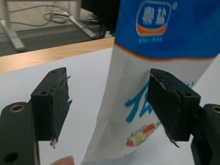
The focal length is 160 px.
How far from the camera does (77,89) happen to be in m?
0.261

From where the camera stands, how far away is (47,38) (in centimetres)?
156.1

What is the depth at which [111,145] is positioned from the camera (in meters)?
0.160

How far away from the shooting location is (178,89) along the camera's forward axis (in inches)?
3.22

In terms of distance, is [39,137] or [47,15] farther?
[47,15]

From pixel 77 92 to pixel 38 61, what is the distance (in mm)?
122

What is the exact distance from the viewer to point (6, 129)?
0.194ft

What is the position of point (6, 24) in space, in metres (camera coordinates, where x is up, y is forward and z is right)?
(0.538, 1.422, -0.965)

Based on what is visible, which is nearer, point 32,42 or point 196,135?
point 196,135

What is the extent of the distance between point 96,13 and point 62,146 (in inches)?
79.58

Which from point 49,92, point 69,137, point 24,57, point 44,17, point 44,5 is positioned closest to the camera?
point 49,92

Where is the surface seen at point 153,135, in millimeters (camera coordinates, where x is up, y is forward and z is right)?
(-77, 239, 63)

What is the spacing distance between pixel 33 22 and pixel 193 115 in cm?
198.2

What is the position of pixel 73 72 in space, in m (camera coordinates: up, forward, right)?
(0.019, 0.290, -0.067)

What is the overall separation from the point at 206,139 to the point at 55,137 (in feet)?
0.227

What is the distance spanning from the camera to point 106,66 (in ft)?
1.081

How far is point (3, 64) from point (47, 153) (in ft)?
0.660

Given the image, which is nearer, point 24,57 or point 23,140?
point 23,140

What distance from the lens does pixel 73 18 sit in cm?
200.7

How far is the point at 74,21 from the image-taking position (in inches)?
76.67

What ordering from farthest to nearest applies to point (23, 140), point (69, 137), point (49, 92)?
point (69, 137)
point (49, 92)
point (23, 140)

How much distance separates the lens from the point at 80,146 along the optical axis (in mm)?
193

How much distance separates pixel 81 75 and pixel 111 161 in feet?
0.505
